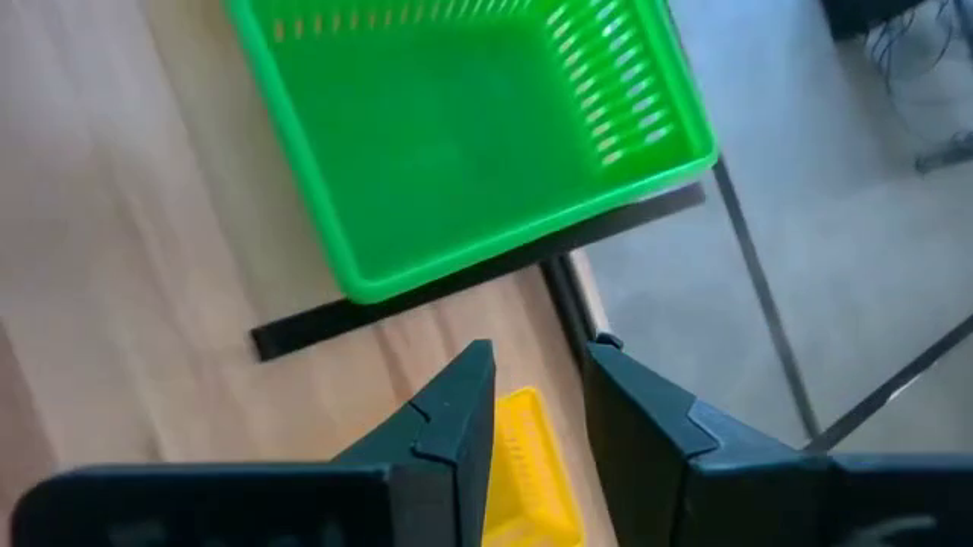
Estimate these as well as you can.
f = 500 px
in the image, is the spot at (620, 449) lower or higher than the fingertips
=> lower
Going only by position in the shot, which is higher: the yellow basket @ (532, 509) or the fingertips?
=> the fingertips
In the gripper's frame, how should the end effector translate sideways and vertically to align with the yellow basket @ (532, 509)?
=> 1.6 cm right, then 22.8 cm down
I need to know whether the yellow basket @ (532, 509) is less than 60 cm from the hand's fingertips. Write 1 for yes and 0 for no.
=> 1
